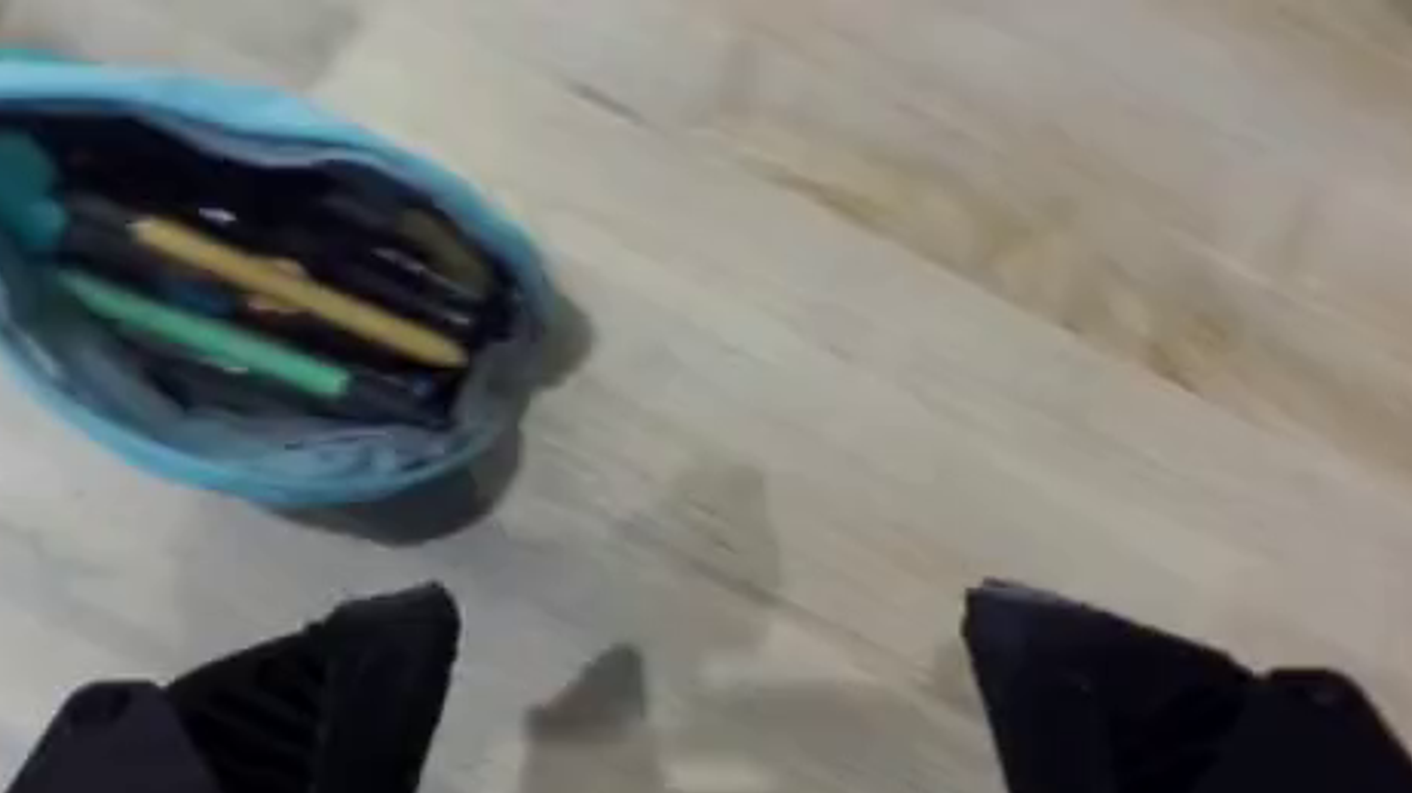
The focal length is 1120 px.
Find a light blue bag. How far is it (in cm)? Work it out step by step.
Pixel: (283, 460)
Edges: (116, 448), (213, 81)
Span in pixels = √((213 − 116)² + (448 − 81)²) = 380 px
True span ≈ 10.7 cm
Depth = focal length × true span ÷ span in pixels = 1120 × 10.7 ÷ 380 = 31.5 cm
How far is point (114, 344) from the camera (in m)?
0.345
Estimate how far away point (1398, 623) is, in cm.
38.3
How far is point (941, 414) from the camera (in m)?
0.390
